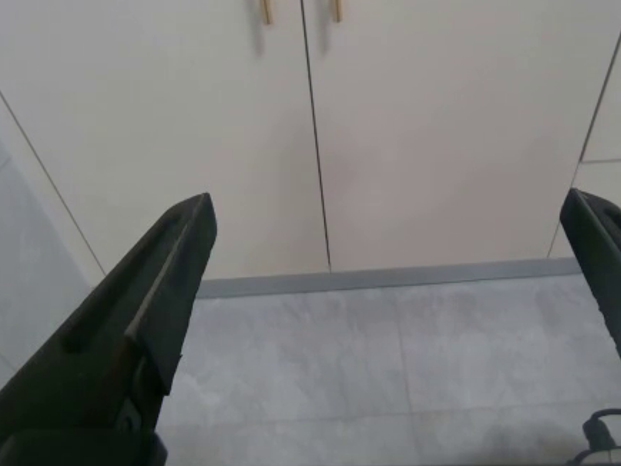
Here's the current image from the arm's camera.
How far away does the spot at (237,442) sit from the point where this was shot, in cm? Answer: In this image, the depth of the spot at (237,442) is roughly 77.7 cm.
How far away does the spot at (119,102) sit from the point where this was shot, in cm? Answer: In this image, the depth of the spot at (119,102) is roughly 64.4 cm.
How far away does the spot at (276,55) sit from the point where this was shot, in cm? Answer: In this image, the depth of the spot at (276,55) is roughly 59.8 cm.
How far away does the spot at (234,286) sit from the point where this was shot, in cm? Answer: In this image, the depth of the spot at (234,286) is roughly 98.3 cm.
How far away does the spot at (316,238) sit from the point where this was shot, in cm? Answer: In this image, the depth of the spot at (316,238) is roughly 82.4 cm.
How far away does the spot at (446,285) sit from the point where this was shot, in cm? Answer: In this image, the depth of the spot at (446,285) is roughly 96.7 cm.
